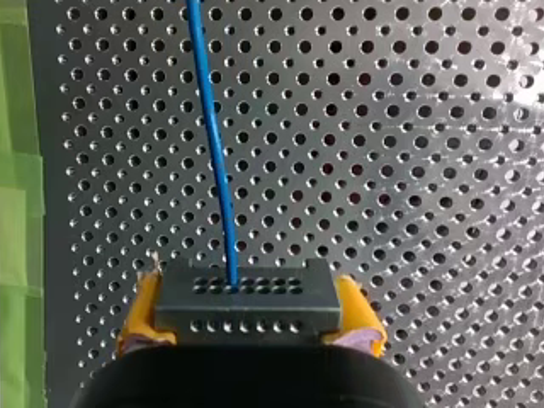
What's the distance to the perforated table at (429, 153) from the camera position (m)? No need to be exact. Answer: 0.35m
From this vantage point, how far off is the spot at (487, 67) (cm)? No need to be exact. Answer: 34cm
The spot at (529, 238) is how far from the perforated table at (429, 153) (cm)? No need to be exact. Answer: 9cm
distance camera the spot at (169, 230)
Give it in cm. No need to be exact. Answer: 38cm
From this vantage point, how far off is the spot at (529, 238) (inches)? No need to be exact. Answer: 14in
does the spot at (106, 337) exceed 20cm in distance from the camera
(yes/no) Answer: Yes
